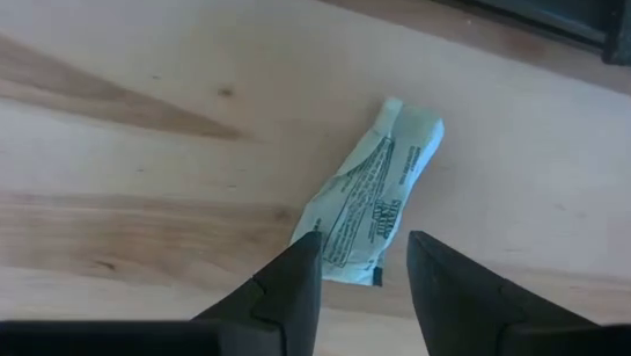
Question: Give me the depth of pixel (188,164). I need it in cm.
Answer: 10.6 cm

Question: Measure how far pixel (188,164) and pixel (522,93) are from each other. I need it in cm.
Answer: 9.9 cm

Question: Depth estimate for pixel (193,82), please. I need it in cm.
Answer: 10.0 cm

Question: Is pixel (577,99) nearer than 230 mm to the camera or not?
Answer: yep

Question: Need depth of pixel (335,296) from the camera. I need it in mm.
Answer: 122 mm

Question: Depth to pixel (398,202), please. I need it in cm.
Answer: 10.5 cm

